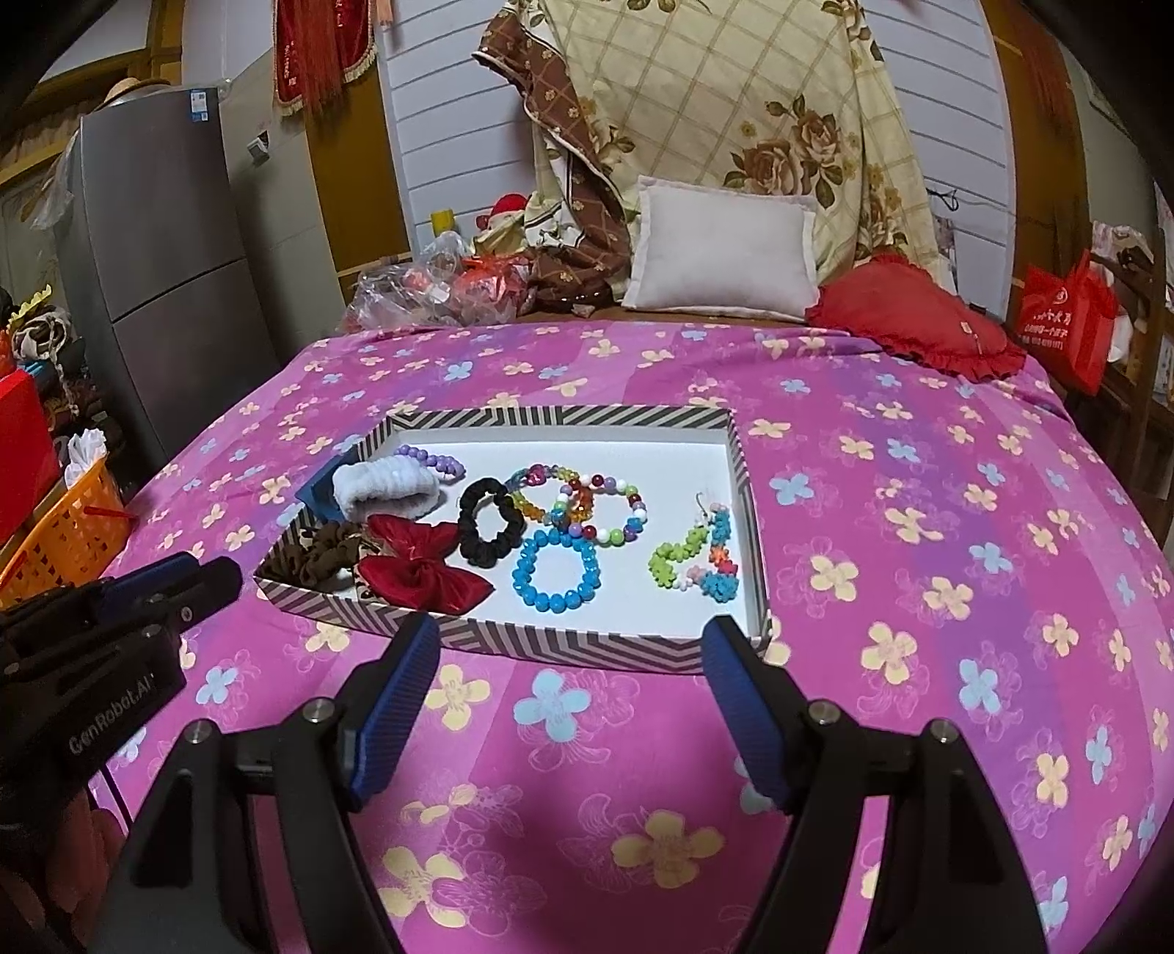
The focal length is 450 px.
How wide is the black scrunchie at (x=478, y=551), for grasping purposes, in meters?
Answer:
0.047
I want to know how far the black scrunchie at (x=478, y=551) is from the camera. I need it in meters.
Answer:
0.293
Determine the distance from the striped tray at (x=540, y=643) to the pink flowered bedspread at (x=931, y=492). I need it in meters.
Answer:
0.345
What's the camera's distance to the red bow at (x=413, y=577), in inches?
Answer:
10.1
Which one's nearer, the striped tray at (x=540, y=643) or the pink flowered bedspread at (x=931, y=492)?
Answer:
striped tray
